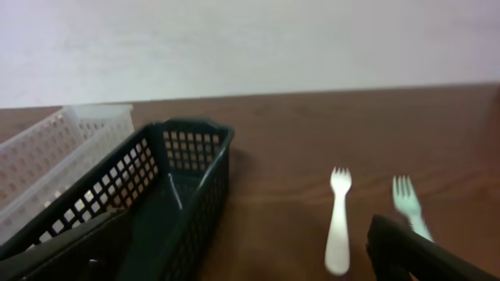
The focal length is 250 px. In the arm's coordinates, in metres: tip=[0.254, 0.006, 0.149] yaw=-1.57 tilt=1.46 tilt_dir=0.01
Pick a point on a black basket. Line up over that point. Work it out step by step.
Black basket: pixel (187, 156)
Where the gripper would land: below the picture
Gap right in the picture ~ -0.100 m
Gap up in the picture ~ 0.228 m
Picture right, in the arm's axes = (cos(yaw), sin(yaw)) = (cos(-1.57), sin(-1.57)) = (0.001, -1.000)
Picture up, in the arm's axes = (-sin(yaw), cos(yaw)) = (1.000, 0.001)
Move = gap right * picture right + gap up * picture up = -0.100 * (0.001, -1.000) + 0.228 * (1.000, 0.001) = (0.228, 0.100) m
New position = tip + move = (0.254, 0.006) + (0.228, 0.100) = (0.482, 0.106) m
Length of the move = sqrt(0.228**2 + 0.100**2) = 0.249 m
Lined up already (within 0.02 m)? 0.249 >= 0.02, so no
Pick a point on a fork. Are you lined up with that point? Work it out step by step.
Fork: pixel (337, 218)
Where the gripper would land: below the picture
Gap right in the picture ~ 0.082 m
Gap up in the picture ~ 0.138 m
Picture right, in the arm's axes = (cos(yaw), sin(yaw)) = (cos(-1.57), sin(-1.57)) = (0.001, -1.000)
Picture up, in the arm's axes = (-sin(yaw), cos(yaw)) = (1.000, 0.001)
Move = gap right * picture right + gap up * picture up = 0.082 * (0.001, -1.000) + 0.138 * (1.000, 0.001) = (0.138, -0.082) m
New position = tip + move = (0.254, 0.006) + (0.138, -0.082) = (0.392, -0.076) m
Length of the move = sqrt(0.138**2 + (-0.082)**2) = 0.161 m
Lined up (within 0.02 m)? 0.161 >= 0.02, so no
